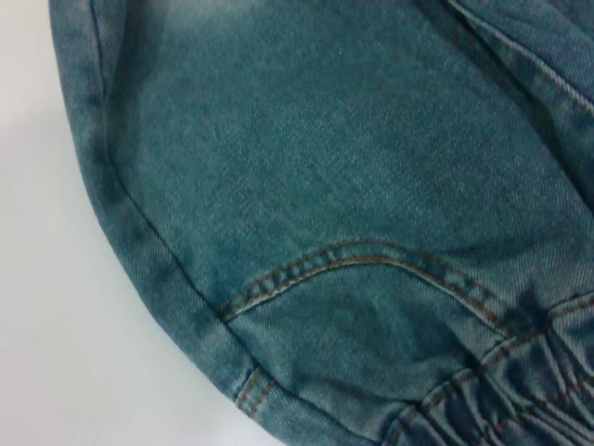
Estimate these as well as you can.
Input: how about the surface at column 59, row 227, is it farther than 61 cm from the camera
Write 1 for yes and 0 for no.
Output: 0
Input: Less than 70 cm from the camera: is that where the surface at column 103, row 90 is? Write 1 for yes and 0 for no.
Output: 1
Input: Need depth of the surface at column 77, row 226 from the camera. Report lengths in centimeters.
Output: 26.7 cm
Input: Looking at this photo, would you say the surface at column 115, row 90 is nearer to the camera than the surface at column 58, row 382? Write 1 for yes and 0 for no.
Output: 0
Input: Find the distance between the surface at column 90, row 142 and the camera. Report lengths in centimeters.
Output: 27.7 cm
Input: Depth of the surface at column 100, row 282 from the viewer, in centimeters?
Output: 25.9 cm
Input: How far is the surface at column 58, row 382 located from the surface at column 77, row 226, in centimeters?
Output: 7.1 cm
